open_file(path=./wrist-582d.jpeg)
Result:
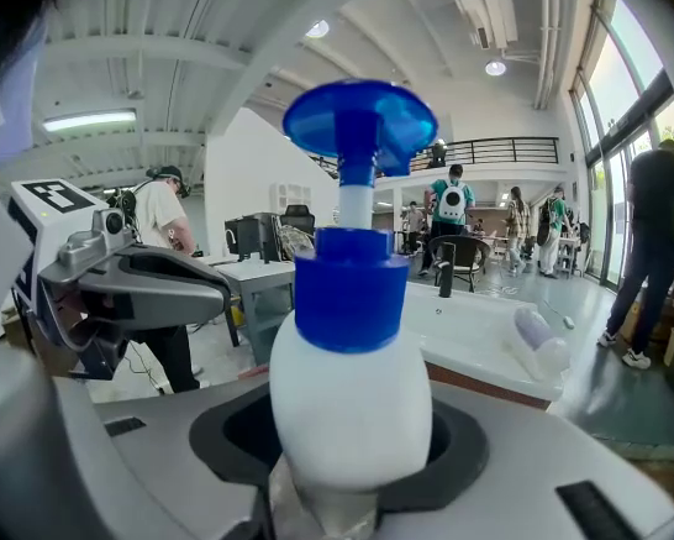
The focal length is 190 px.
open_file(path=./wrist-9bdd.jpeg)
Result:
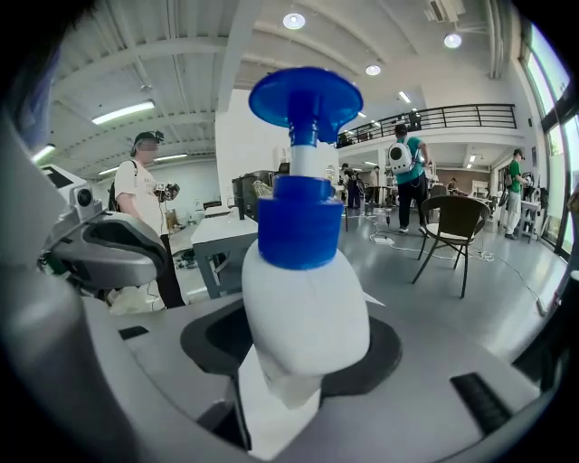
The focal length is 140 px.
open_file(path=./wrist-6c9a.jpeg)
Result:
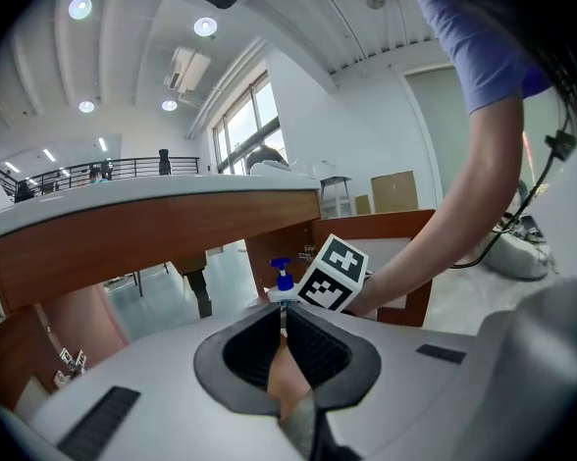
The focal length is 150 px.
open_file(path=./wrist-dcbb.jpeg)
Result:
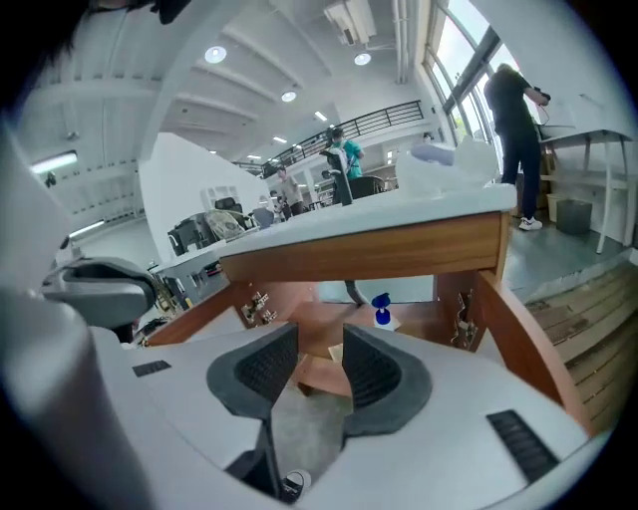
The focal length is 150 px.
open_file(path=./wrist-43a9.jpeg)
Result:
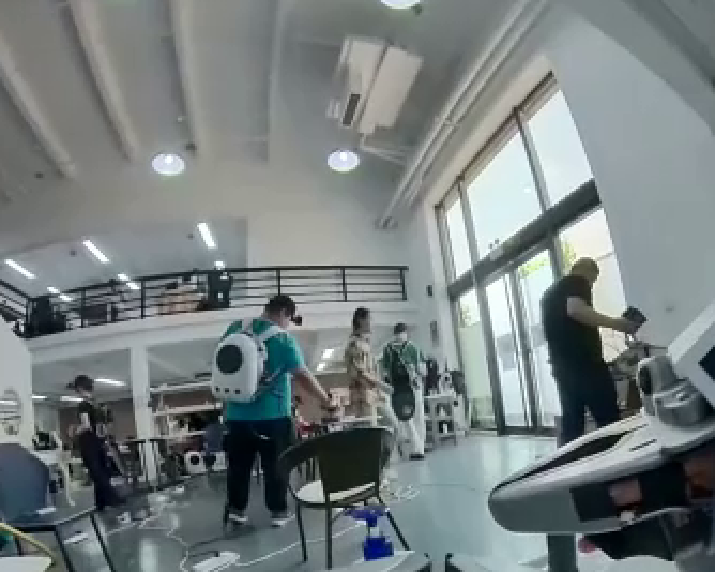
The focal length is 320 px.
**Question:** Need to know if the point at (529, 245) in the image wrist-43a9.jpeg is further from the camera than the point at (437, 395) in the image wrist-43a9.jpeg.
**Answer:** No.

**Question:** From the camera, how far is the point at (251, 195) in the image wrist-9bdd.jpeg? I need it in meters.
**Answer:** 2.5 metres.

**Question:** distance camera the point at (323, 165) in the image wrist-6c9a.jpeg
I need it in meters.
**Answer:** 1.8 metres.

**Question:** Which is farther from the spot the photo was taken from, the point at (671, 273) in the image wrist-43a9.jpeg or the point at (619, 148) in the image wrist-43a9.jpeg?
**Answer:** The point at (619, 148) in the image wrist-43a9.jpeg.

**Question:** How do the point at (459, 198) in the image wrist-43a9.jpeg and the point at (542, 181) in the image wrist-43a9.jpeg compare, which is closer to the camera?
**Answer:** The point at (542, 181) in the image wrist-43a9.jpeg.

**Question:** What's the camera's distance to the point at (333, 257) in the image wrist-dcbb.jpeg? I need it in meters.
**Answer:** 0.2 metres.

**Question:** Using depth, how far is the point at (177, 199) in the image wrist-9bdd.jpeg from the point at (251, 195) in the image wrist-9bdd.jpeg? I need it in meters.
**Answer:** 4.6 metres.

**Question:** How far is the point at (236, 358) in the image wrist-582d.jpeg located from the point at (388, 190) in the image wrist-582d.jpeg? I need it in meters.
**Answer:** 7.1 metres.

